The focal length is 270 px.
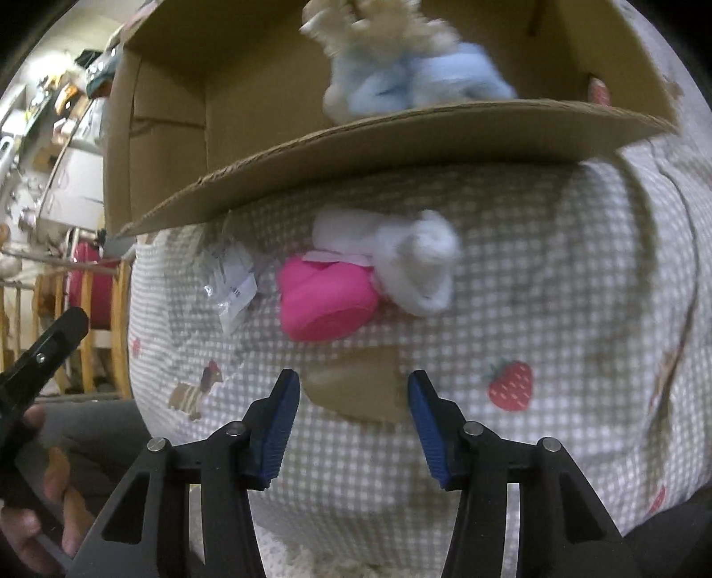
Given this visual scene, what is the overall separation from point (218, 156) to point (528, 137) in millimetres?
226

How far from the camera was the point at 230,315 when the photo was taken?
16.7 cm

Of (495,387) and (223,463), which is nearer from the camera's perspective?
(223,463)

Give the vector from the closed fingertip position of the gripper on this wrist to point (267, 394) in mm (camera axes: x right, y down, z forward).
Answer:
(-53, 15, 23)

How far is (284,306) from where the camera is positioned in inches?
4.56

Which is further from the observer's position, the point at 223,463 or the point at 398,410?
the point at 398,410

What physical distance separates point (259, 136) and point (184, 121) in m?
0.084

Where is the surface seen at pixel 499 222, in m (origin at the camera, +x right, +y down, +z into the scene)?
(0.063, -0.037, 0.103)

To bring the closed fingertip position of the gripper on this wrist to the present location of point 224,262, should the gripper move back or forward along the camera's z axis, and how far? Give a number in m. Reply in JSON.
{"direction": "forward", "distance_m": 0.032}

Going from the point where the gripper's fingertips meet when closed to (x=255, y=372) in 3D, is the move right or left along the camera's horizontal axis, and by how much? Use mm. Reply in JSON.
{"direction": "left", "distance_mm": 62}

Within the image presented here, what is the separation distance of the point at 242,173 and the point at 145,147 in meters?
0.154

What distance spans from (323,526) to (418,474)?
7.2 cm

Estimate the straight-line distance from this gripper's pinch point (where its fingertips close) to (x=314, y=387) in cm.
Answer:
2.4

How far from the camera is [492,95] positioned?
6.5 centimetres

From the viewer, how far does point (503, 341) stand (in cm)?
10.6

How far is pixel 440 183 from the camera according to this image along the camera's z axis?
11.4 centimetres

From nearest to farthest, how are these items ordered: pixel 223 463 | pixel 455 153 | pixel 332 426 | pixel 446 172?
pixel 223 463 → pixel 455 153 → pixel 446 172 → pixel 332 426

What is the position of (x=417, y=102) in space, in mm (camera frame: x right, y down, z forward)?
(23, -76, 78)

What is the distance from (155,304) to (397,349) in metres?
0.241

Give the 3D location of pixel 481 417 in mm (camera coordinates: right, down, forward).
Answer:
(56, 49, 105)

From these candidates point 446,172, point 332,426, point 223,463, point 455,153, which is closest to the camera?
point 223,463

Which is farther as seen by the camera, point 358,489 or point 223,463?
point 358,489

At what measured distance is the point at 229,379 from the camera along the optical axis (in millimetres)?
166

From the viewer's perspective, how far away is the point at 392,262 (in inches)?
3.69

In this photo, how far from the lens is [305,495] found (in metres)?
0.123

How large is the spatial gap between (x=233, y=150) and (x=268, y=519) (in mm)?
281

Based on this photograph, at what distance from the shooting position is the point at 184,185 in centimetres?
17.7
